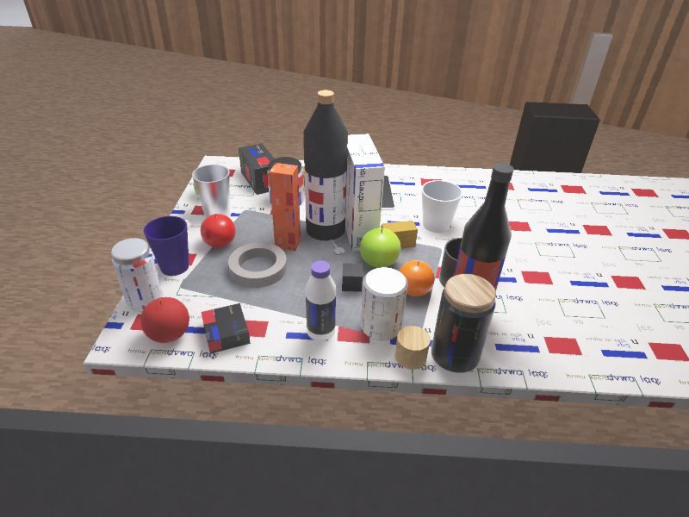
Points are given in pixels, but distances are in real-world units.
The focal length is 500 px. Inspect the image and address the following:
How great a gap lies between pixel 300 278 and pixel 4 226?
2.088 metres

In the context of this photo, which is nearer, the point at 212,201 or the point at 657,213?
the point at 212,201

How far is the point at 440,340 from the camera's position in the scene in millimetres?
799

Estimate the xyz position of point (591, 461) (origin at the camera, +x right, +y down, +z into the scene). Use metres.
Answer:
(0.211, 0.174, 0.430)

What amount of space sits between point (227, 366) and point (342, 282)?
266 mm

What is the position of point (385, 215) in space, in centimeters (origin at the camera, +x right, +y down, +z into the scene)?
(9.6, -10.0, 118.1)

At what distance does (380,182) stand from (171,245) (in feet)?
1.356

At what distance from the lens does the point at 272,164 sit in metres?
1.152

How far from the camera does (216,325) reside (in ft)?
2.801

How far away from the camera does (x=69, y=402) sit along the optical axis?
1.641 metres

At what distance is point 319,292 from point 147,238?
362 mm

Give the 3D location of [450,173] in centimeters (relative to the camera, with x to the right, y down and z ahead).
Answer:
(28.6, -22.8, 134.8)

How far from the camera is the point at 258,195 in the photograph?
4.066 ft

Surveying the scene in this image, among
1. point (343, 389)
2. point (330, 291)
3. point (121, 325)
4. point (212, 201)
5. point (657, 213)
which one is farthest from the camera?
point (343, 389)

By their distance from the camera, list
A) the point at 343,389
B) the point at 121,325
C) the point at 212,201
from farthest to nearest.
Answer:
the point at 343,389 > the point at 212,201 > the point at 121,325

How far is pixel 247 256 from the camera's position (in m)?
1.034

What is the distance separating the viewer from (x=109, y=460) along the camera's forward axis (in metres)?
0.465

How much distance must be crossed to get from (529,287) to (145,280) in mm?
724

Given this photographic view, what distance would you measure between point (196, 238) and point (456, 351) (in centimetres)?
61.4

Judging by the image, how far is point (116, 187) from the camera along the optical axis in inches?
106.25

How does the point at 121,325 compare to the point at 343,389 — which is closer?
the point at 121,325

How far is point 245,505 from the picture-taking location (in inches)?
19.95

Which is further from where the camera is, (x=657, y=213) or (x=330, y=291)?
(x=657, y=213)
